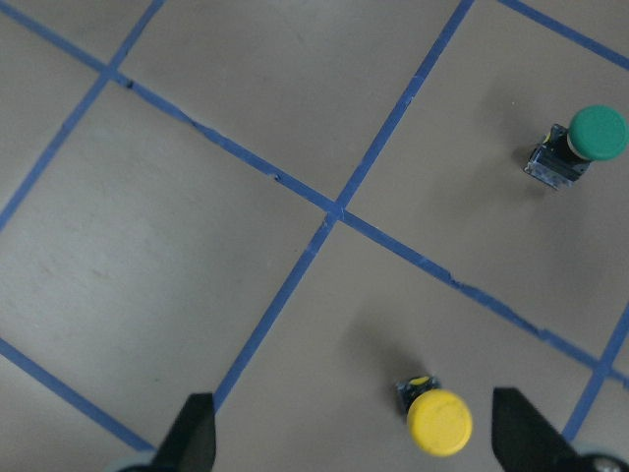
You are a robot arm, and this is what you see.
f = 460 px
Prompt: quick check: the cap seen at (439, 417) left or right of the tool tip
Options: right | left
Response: right

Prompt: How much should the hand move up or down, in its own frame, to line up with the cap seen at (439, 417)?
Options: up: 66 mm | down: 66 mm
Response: down: 66 mm

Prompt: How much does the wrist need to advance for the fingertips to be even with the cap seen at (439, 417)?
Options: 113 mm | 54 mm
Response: 113 mm

